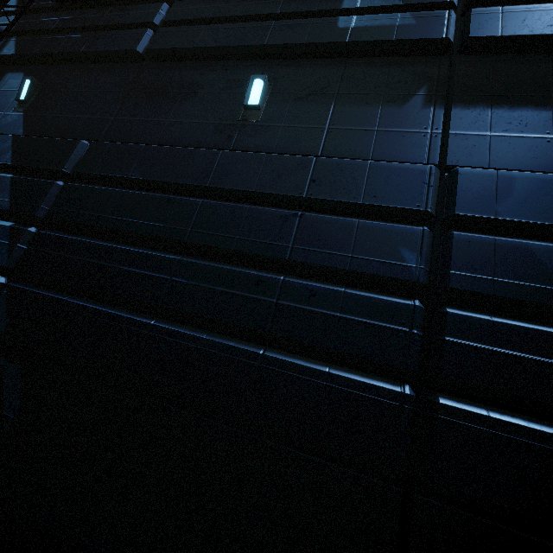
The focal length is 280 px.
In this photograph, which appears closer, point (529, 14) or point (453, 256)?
point (453, 256)

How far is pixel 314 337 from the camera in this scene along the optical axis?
122 inches

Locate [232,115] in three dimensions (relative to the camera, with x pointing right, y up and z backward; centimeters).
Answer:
(-79, 287, -493)

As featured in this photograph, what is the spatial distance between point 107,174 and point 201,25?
3869 millimetres

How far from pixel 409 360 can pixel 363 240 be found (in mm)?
1450

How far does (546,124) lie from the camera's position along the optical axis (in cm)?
372

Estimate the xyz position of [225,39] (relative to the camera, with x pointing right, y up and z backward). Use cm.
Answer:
(-101, 464, -541)

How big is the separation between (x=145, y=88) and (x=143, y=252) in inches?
158

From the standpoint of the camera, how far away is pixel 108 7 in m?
6.78

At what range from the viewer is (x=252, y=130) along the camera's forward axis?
470 centimetres

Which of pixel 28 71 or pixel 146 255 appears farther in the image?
pixel 28 71

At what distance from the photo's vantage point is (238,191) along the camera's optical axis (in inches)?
159

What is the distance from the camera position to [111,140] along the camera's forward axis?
531cm

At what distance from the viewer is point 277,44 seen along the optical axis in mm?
5059

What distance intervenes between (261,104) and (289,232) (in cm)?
274

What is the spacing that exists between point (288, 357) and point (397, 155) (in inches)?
127

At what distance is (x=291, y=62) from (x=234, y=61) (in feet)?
3.88

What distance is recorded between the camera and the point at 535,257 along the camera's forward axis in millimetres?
2965

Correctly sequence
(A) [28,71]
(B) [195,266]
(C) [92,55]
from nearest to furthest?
(B) [195,266]
(C) [92,55]
(A) [28,71]

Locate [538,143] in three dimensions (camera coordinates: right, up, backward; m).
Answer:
(3.45, 1.75, -3.64)

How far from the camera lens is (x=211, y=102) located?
5152mm

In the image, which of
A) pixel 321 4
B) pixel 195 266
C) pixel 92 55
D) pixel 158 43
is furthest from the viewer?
pixel 92 55

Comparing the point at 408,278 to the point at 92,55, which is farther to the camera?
the point at 92,55
